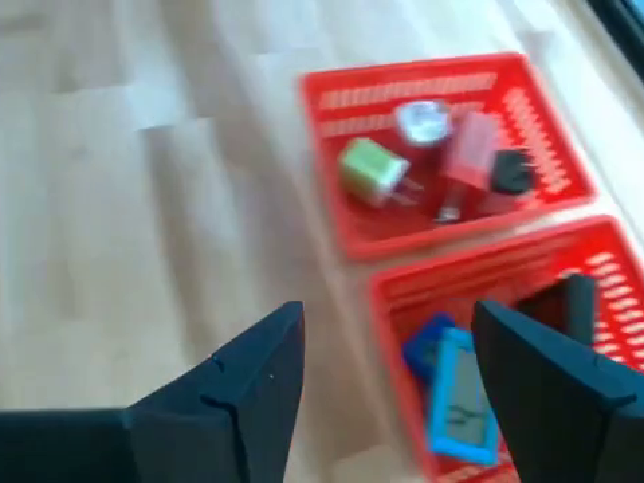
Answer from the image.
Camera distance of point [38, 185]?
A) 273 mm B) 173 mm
A
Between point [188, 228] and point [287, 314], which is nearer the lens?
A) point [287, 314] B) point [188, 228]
A
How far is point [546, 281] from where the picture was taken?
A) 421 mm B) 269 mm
B
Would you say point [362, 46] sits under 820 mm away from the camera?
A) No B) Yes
B
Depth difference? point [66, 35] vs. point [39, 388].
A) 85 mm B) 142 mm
A
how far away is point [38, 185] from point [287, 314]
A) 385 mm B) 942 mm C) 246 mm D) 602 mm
C
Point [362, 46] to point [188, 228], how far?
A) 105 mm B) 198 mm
B
